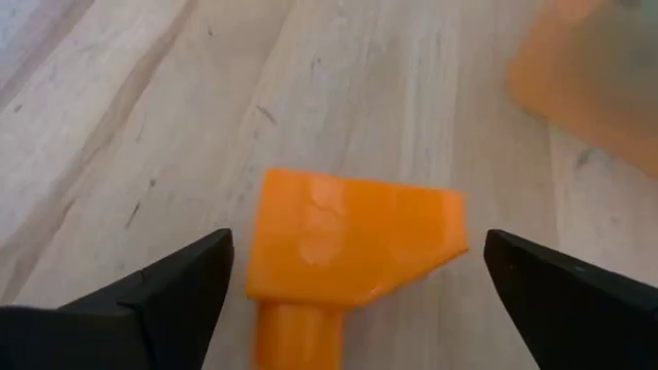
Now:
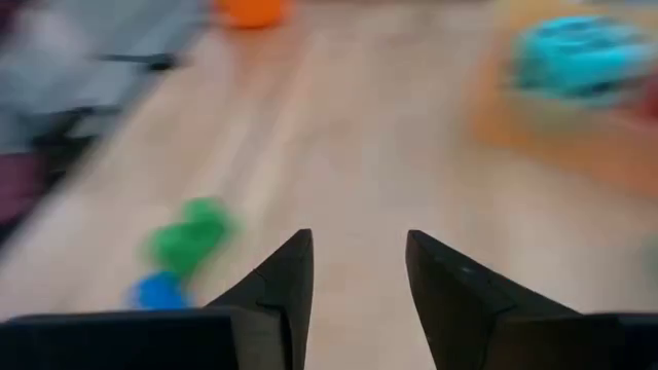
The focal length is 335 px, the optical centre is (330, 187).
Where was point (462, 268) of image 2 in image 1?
on the gripper
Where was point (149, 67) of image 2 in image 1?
out of view
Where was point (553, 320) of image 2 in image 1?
on the gripper
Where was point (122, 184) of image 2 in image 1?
out of view
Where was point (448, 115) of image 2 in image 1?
[482, 50]
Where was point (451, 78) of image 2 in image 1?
out of view
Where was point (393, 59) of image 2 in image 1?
out of view
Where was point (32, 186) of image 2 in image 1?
out of view
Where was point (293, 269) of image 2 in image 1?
on the gripper
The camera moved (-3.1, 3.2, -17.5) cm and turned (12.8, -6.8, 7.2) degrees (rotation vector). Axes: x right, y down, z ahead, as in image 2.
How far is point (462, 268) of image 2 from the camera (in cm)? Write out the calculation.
Same point in image 1: it moves with the camera, so can't triangulate
Depth ~ 7.7 cm
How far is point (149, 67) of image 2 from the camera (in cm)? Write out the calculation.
Same point in image 1: out of view, so can't triangulate
Depth ~ 45.5 cm
